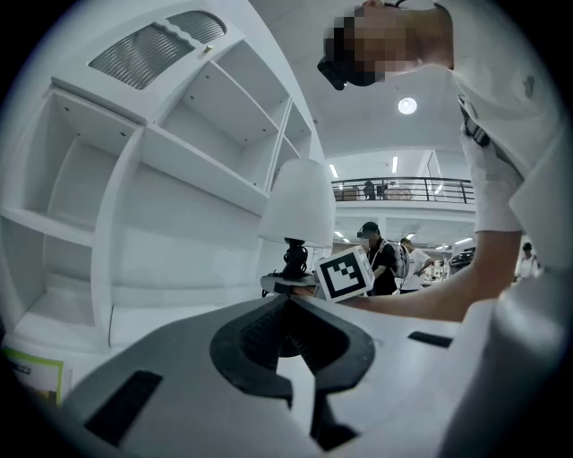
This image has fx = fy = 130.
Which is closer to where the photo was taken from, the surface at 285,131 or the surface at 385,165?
surface at 285,131
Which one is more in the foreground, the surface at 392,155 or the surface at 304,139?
surface at 304,139
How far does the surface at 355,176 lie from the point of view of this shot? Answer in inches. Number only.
178.4
